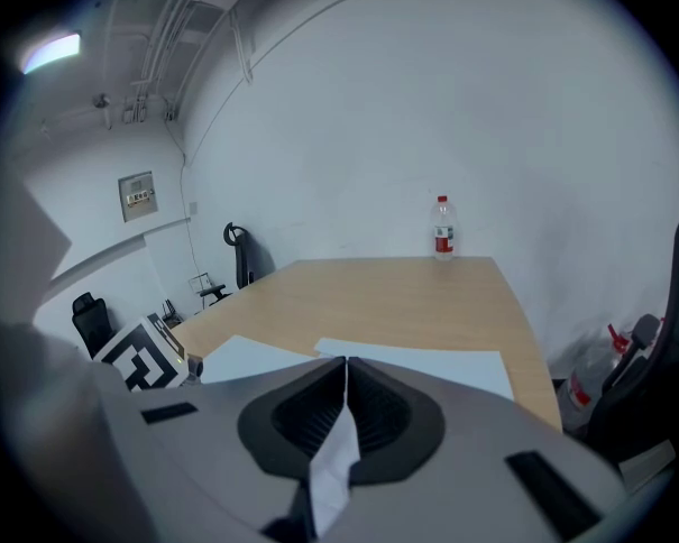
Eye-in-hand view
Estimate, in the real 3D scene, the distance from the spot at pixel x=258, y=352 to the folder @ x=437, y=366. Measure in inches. 13.0 in
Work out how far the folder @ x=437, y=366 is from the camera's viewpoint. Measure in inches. 6.1 in
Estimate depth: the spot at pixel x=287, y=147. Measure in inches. 29.9 in
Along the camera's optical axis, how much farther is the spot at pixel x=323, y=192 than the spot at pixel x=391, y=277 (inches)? 9.3 in
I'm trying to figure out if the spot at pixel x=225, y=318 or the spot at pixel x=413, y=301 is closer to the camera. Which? the spot at pixel x=413, y=301
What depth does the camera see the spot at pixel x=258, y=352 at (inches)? 12.6 in
